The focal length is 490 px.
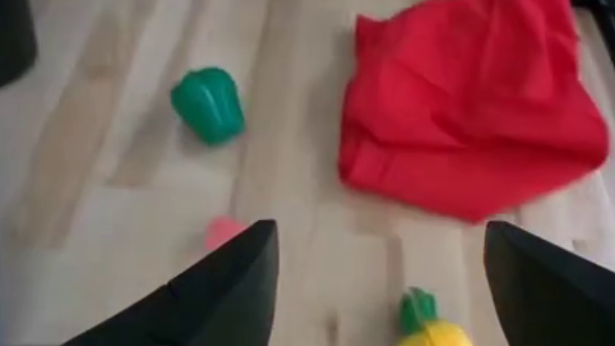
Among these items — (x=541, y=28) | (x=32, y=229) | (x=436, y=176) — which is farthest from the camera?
(x=541, y=28)

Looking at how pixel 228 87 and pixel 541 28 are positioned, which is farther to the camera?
pixel 541 28

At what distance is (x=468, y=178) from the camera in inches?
14.48

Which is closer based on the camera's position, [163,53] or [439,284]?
[439,284]

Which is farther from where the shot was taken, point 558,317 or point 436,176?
point 436,176

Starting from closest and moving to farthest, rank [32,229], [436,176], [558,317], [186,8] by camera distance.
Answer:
1. [558,317]
2. [32,229]
3. [436,176]
4. [186,8]

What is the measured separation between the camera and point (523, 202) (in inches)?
14.69

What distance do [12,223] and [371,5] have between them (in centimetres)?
35.1

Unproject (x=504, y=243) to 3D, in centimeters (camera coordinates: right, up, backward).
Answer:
(3.9, -1.4, -9.5)

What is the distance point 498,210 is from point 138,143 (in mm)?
269

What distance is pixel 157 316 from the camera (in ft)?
0.22

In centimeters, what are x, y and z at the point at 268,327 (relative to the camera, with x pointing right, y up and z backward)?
(-0.7, -3.0, -9.7)

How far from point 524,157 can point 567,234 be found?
0.07 m

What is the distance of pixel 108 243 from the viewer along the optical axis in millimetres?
327

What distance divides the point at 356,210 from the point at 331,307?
7.3 centimetres

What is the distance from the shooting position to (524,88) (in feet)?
1.26

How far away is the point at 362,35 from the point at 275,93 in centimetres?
9.7

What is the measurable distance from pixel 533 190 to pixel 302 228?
181mm

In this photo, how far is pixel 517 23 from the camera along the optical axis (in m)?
0.42

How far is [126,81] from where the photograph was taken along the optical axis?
0.40m

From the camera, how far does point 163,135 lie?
375mm

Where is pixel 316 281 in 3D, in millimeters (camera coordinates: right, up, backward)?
(6, -71, -327)

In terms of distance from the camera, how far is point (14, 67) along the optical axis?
14.90 inches
